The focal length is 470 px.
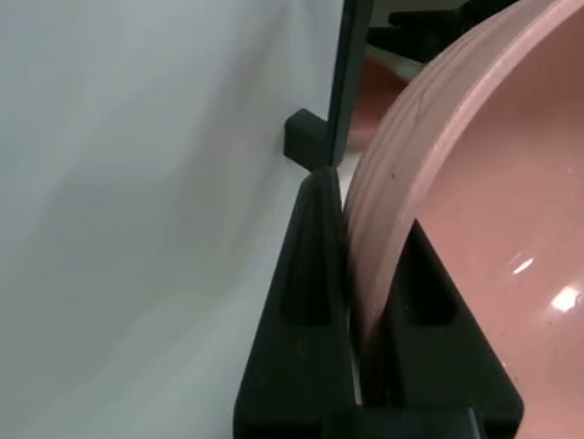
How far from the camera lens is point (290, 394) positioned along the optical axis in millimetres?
65

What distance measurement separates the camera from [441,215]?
147mm

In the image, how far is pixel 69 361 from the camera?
134 millimetres

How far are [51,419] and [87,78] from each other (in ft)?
0.344

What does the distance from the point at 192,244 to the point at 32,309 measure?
4.7 centimetres

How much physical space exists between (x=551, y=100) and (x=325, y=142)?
69 mm

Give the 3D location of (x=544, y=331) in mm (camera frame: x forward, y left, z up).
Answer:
(166, -91, -40)

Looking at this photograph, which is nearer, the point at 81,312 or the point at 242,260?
the point at 81,312

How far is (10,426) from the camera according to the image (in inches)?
5.16

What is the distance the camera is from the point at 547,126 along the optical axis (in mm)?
142

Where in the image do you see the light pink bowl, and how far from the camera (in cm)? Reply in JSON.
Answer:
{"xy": [577, 237], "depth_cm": 16.3}

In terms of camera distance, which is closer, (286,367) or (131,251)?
(286,367)

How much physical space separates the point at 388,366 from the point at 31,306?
0.083 metres

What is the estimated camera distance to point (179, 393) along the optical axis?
8.06 inches

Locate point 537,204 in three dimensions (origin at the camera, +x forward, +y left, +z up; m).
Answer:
(0.158, -0.084, 0.005)

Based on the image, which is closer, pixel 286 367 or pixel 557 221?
pixel 286 367

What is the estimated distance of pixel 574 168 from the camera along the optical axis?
0.153 metres

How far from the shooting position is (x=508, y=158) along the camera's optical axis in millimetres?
147
